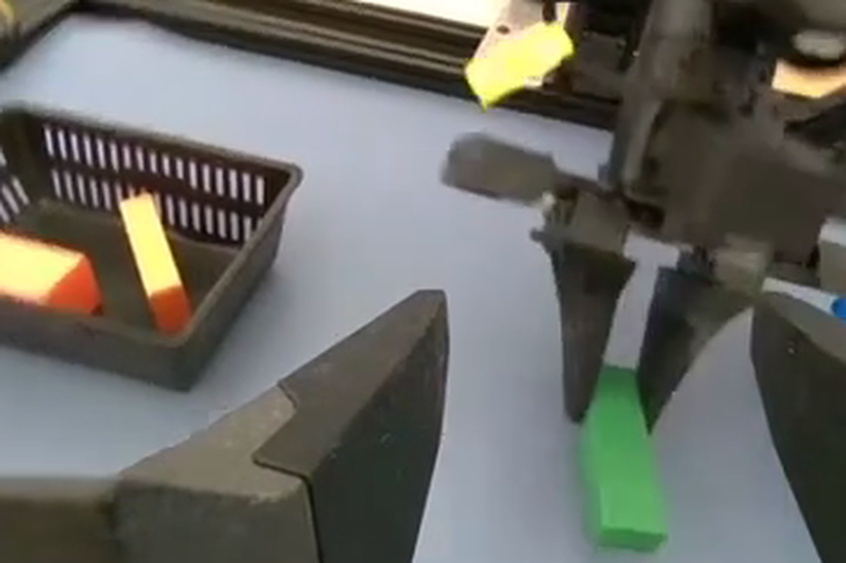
Prompt: Where is the green block left-right relative to the gripper fingers, and how far?
(a) right 2 centimetres
(b) left 2 centimetres
Response: (a) right 2 centimetres

Prompt: What is the separation between the fingertips and the black tray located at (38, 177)?
(a) 37 centimetres
(b) 75 centimetres
(c) 19 centimetres
(d) 149 centimetres
Response: (a) 37 centimetres

Prompt: How far must I push the gripper forward so the fingertips line up with the green block?
(a) 134 centimetres
(b) 13 centimetres
(c) 29 centimetres
(d) 62 centimetres
Response: (b) 13 centimetres

